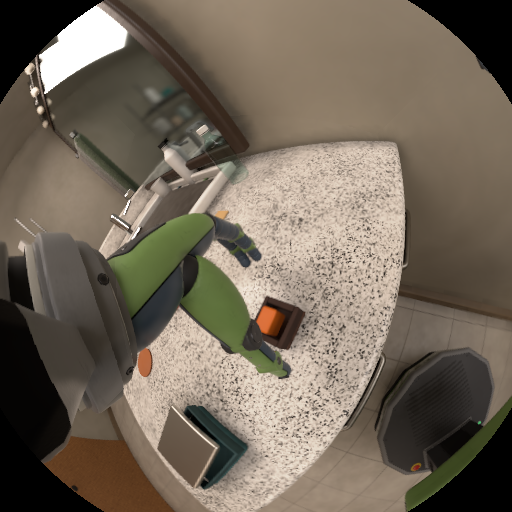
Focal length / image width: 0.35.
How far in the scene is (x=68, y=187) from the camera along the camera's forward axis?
1.100 meters

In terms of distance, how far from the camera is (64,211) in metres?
1.128

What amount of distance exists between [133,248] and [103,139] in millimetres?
1168

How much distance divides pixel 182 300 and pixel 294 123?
0.461 meters

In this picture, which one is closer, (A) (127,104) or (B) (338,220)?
(B) (338,220)

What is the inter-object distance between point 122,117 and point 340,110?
76.2cm

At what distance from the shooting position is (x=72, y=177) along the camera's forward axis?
1.107 metres

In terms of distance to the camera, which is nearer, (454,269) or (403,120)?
(403,120)

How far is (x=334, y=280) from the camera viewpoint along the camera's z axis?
0.207 metres

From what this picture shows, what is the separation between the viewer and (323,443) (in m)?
0.108

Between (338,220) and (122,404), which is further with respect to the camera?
(122,404)

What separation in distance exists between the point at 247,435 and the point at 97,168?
174.2cm

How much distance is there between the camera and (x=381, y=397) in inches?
22.23

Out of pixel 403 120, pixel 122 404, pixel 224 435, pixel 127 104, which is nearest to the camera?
pixel 224 435

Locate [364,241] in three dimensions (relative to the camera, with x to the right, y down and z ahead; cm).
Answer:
(14.5, -1.9, 20.8)

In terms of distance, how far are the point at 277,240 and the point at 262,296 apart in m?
0.094

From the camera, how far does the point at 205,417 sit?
166mm

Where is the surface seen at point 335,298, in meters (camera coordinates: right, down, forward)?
(0.095, 0.051, 0.196)

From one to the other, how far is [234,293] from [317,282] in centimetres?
15.7

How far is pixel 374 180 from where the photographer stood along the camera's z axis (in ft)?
0.794

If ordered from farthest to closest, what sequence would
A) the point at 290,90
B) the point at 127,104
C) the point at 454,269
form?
the point at 454,269 → the point at 127,104 → the point at 290,90

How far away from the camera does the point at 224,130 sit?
1.222ft

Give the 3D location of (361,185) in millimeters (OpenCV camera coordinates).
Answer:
(179, -120, 252)
